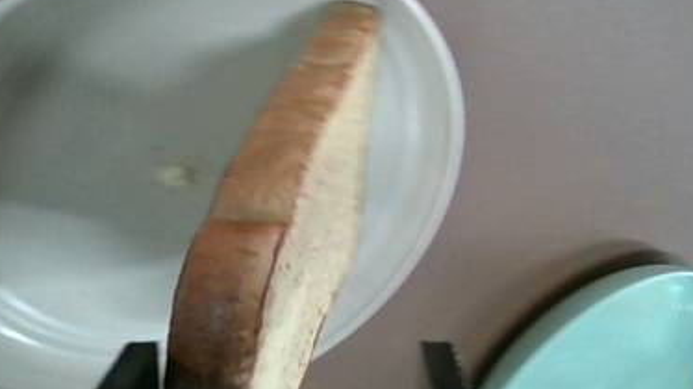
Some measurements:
Compared to the bread slice, is the blue plate at (606, 369) down or up on screen?
Answer:
down
Toward which side of the frame must the bread slice be moved to get to the blue plate at (606, 369)? Say left or right.
Answer:
right
Measured from the camera, is the bread slice closer or farther than the blue plate at (606, 369)?
Answer:
closer
